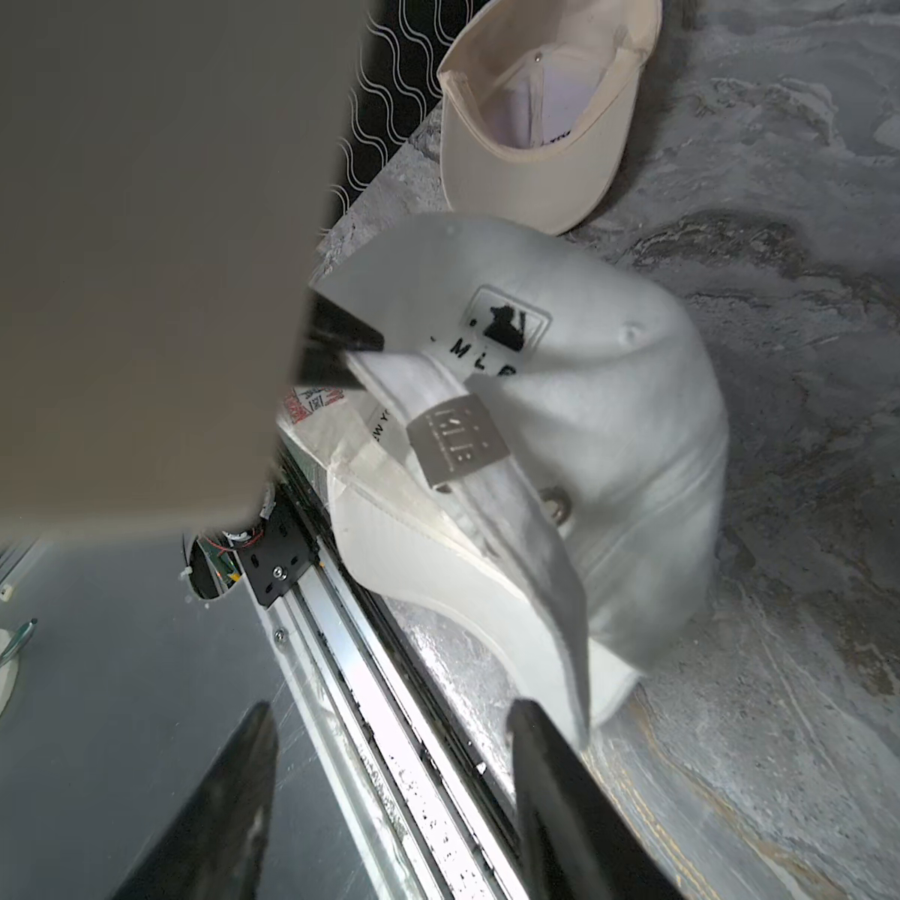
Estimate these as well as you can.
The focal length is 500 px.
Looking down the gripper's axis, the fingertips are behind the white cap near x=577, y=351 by 0.098 m.
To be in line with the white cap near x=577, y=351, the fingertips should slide 0.058 m to the right.
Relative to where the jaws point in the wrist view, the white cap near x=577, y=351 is 0.039 m up.
